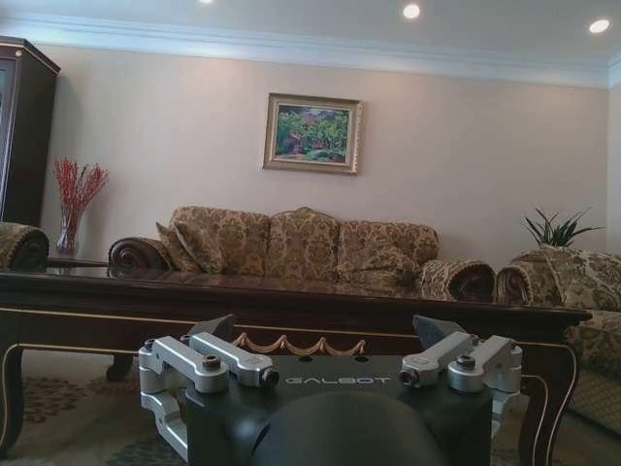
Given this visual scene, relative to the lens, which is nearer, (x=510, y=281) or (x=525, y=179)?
(x=510, y=281)

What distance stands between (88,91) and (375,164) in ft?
8.006

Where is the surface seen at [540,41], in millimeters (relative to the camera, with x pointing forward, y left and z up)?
(2982, -1870, 1543)

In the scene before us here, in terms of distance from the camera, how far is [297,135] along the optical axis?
312.3 centimetres

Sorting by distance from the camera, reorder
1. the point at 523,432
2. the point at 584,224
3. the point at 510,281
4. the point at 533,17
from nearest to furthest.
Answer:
1. the point at 523,432
2. the point at 510,281
3. the point at 533,17
4. the point at 584,224

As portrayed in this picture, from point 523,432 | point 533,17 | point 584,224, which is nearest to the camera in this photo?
point 523,432

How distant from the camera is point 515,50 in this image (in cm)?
313.1

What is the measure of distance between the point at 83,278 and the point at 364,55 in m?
2.940

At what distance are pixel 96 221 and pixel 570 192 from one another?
12.826 ft

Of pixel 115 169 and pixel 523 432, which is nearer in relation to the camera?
pixel 523 432

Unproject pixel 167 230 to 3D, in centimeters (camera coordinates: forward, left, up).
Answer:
(232.4, 84.7, 3.0)

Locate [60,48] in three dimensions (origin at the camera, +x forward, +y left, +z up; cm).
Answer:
(313.4, 204.0, 156.3)

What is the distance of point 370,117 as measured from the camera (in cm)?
316.3

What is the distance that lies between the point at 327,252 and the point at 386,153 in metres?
1.026

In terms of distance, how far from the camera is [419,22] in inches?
113.03

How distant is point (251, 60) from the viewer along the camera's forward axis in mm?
3176

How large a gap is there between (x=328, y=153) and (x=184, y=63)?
142.3 centimetres

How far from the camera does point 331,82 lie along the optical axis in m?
3.181

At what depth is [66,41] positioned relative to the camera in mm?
3130

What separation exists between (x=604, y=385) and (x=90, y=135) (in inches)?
141.78

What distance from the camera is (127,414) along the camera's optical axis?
133.5 centimetres

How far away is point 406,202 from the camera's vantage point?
3110 millimetres

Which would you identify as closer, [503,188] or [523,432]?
[523,432]
